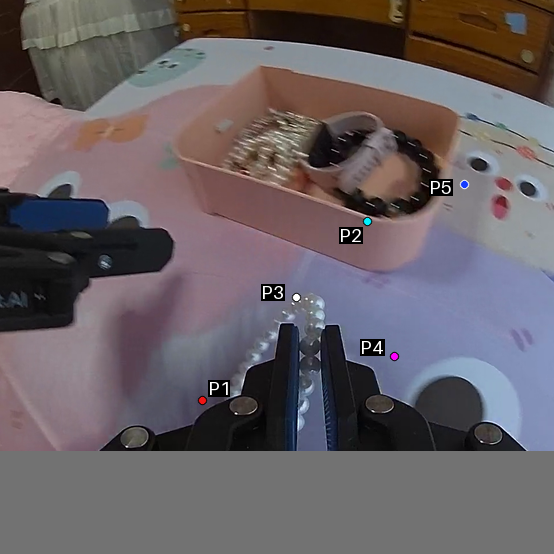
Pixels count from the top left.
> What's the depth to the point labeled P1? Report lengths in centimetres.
about 16.4 cm
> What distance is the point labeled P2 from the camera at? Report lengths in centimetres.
about 16.8 cm
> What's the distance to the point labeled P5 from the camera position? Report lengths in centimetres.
about 23.5 cm
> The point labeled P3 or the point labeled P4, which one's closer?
the point labeled P4
